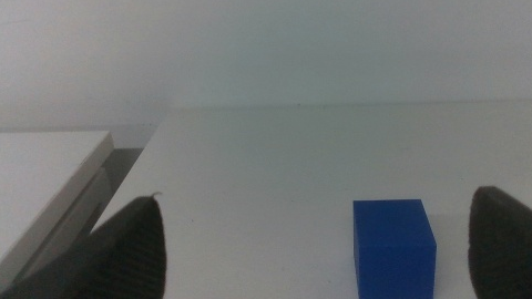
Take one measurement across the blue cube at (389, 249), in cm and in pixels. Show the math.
Actual size ≈ 5.0 cm
Edges: (355, 249), (436, 249)
Size in the image = 436 - 355 = 81 px
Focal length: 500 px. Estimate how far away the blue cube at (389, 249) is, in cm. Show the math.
Depth = focal length * actual size / size in the image = 500 * 5.0 / 81 = 30.9 cm
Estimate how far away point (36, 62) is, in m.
0.639
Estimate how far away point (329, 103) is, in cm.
64.5
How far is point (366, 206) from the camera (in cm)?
35.4
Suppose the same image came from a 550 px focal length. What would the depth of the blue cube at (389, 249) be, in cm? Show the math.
Depth = focal length * actual size / size in the image = 550 * 5.0 / 81 = 34.0 cm
